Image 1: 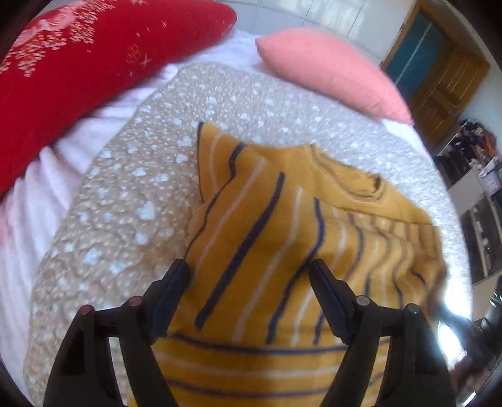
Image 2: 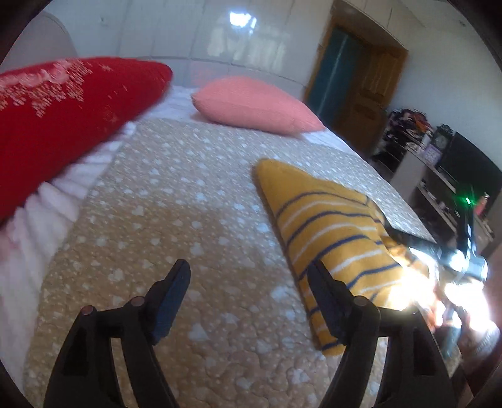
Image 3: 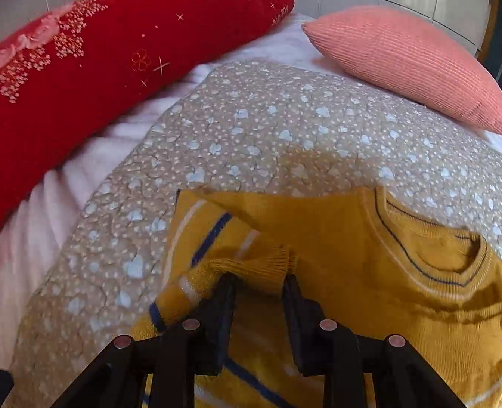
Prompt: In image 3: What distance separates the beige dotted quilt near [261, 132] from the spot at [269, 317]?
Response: 18.2 centimeters

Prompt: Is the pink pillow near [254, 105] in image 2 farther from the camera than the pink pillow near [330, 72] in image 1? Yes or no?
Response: Yes

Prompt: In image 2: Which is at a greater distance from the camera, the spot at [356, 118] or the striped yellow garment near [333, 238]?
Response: The spot at [356, 118]

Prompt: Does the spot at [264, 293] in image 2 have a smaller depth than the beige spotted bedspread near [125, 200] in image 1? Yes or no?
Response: No

